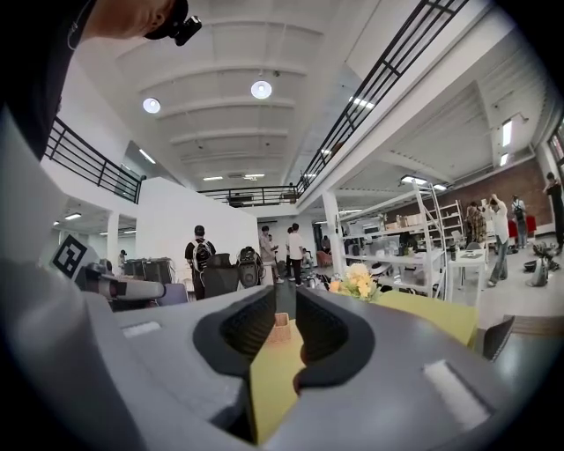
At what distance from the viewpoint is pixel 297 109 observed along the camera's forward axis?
446.2 cm

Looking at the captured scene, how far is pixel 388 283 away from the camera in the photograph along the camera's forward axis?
1723 millimetres

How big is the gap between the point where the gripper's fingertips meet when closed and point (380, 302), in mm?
987

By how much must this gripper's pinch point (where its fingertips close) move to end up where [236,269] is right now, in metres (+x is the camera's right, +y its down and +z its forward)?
(-0.532, 0.478, 1.315)

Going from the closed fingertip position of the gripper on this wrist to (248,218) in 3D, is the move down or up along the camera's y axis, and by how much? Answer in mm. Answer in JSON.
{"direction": "up", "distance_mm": 180}

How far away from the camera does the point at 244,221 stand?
3640mm

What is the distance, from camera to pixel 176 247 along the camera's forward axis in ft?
9.820

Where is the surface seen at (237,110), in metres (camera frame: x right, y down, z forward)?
(-1.837, -4.421, 4.185)

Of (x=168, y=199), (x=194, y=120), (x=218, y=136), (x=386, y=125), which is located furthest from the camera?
(x=218, y=136)

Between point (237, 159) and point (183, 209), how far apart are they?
4.788m

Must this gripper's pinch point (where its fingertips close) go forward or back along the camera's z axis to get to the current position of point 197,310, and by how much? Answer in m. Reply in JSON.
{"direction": "back", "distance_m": 0.048}

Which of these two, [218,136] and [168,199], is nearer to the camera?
[168,199]

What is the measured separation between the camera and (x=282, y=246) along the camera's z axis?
6049 millimetres

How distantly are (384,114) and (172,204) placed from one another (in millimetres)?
4954

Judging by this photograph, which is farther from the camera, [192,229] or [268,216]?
[268,216]

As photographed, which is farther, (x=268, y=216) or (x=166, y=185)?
(x=268, y=216)

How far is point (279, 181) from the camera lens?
8.955 meters

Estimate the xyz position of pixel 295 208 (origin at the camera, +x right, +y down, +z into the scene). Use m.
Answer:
(0.491, -0.603, 5.611)

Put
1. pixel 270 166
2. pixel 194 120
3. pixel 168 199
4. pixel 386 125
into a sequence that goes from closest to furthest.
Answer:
pixel 386 125
pixel 168 199
pixel 194 120
pixel 270 166

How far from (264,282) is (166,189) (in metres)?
3.804

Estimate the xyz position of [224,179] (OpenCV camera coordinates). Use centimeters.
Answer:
(-394.3, -285.6, 813.8)

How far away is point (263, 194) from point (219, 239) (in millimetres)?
2927

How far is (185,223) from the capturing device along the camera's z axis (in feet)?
10.341

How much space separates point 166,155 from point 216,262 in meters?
6.889

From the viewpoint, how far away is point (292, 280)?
4199 millimetres

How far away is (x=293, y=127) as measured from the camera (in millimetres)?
5132

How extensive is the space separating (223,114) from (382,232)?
643.7cm
